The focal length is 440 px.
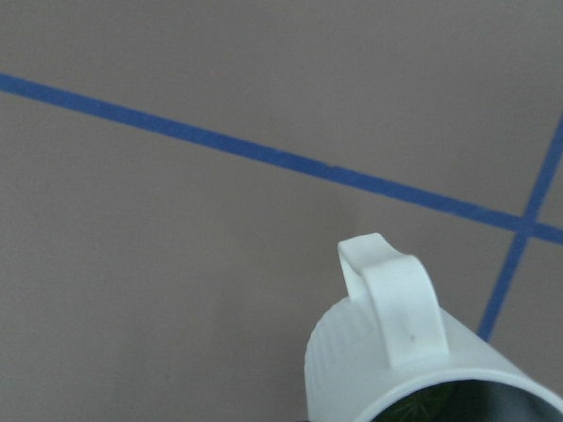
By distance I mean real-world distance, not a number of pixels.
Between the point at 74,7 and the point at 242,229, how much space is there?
0.165 meters

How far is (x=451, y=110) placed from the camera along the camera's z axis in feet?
0.895

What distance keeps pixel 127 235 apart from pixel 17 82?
0.113m

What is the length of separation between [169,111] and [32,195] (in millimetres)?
99

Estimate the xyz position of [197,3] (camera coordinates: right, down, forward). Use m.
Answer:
(-0.050, -0.124, 0.261)

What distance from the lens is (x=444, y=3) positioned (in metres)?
0.265

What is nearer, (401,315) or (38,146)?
(401,315)

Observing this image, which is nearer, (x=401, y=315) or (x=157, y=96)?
(x=401, y=315)

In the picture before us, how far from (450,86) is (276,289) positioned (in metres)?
0.167

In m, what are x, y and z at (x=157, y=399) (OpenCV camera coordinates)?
(-0.081, 0.124, 0.286)

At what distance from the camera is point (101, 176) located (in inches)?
10.63

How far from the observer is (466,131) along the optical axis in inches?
10.79

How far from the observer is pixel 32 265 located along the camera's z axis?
27.5cm

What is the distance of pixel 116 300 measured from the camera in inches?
10.94

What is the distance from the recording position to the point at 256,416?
290mm

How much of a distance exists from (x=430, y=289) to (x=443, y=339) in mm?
12

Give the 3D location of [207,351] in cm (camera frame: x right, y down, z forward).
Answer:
(-4.8, 9.1, 28.3)

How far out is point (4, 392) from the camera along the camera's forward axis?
283 millimetres

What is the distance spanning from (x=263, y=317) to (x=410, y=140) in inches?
5.75

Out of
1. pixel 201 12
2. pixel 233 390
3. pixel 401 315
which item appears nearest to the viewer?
pixel 401 315

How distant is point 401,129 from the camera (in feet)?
0.897

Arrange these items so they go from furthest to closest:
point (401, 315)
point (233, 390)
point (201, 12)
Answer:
point (233, 390) → point (201, 12) → point (401, 315)
